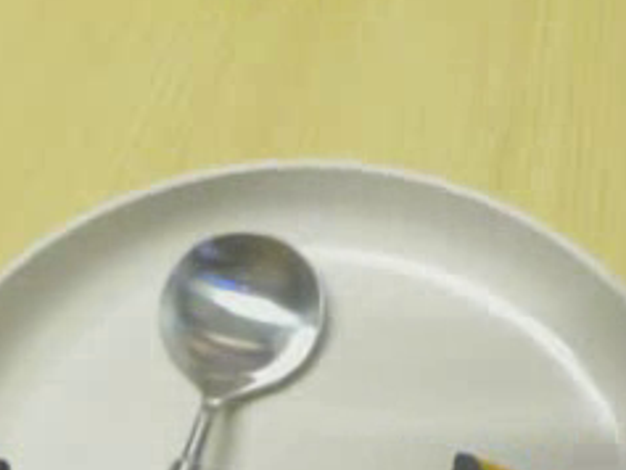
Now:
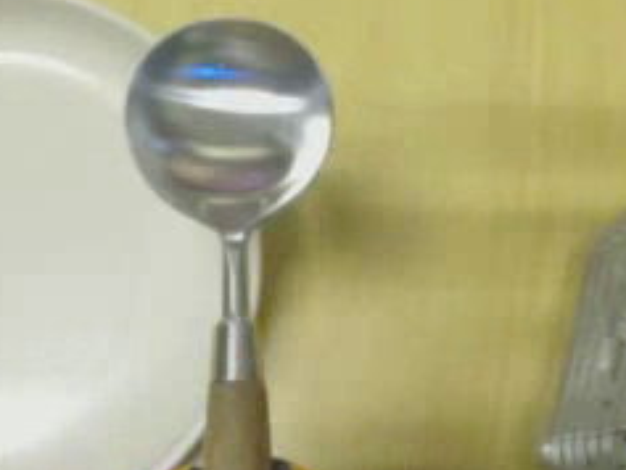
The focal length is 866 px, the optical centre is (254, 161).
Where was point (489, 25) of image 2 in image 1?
out of view
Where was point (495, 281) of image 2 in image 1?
out of view
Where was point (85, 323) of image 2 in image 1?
out of view
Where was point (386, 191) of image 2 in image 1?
out of view
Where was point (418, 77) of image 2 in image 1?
out of view
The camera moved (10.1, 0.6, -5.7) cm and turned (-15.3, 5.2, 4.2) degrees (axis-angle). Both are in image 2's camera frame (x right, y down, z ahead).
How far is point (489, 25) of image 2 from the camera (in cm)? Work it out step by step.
Match in image 1: out of view, so can't triangulate
Estimated depth ≈ 33.5 cm
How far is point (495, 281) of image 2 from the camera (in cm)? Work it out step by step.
Match in image 1: out of view, so can't triangulate
Estimated depth ≈ 28.9 cm
